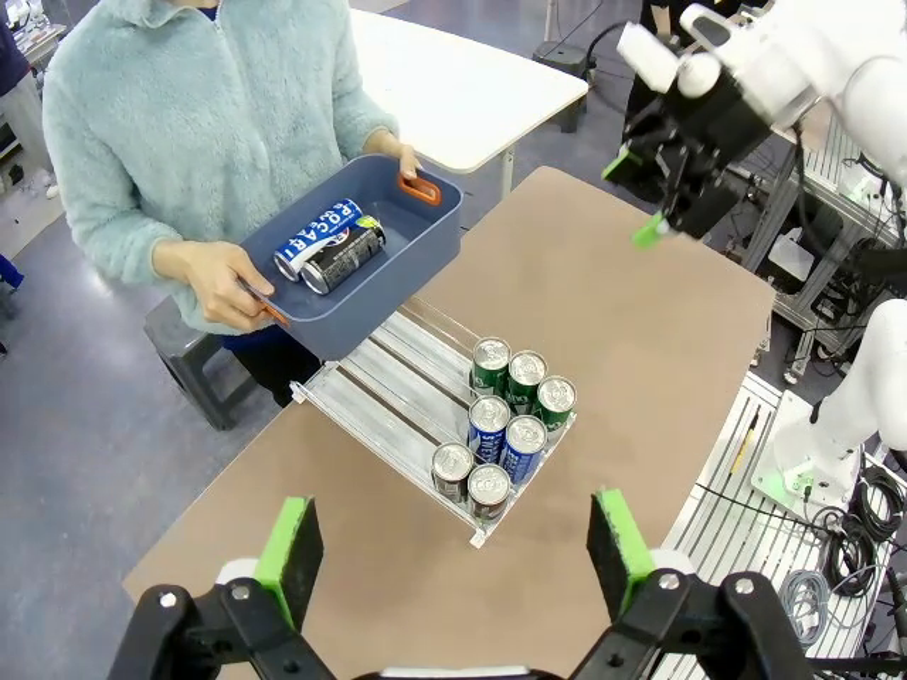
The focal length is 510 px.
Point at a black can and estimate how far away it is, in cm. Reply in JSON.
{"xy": [329, 268], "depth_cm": 63.6}
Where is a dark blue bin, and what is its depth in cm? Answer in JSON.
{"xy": [332, 322], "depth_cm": 56.4}
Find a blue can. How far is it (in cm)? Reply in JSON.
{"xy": [342, 216], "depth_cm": 68.2}
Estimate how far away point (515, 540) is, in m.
0.68
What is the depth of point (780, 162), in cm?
263.5
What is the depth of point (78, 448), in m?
1.64
